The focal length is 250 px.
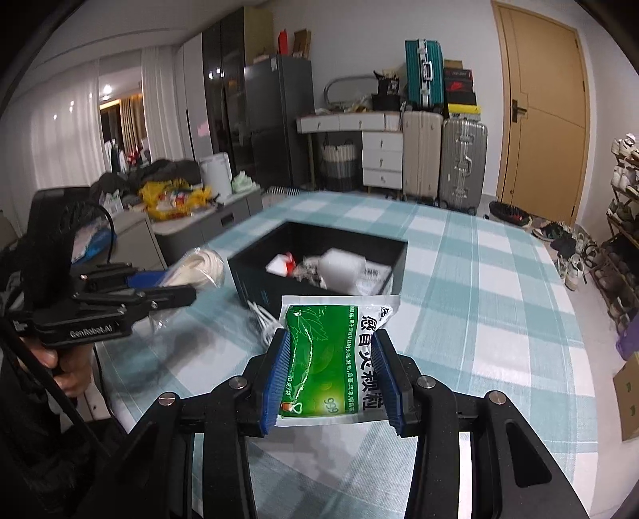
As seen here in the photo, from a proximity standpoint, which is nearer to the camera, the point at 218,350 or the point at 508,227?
the point at 218,350

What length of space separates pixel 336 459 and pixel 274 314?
0.559ft

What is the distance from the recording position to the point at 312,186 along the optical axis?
229.0cm

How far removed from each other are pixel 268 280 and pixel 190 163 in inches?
78.23

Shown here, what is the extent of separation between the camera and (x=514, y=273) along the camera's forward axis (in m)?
0.33

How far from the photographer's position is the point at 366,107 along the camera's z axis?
5.348 ft

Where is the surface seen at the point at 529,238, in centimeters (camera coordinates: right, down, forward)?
(46.3, -8.9, 43.1)

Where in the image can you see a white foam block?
(343, 267)

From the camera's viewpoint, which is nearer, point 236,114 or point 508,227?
point 508,227

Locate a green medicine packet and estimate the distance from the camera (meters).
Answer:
(336,355), 0.110 meters

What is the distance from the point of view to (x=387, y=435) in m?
0.17

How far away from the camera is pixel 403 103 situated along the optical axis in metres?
1.49

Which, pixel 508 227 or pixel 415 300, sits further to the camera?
pixel 508 227

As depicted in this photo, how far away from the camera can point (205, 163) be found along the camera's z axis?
95.2 centimetres

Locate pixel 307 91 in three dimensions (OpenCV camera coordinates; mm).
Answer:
(-249, -1882, 1966)

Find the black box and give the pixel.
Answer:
(320, 259)

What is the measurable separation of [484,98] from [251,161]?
8.257 ft

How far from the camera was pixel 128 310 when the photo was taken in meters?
0.12

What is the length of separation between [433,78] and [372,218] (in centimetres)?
163.3

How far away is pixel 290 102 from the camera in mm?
1851
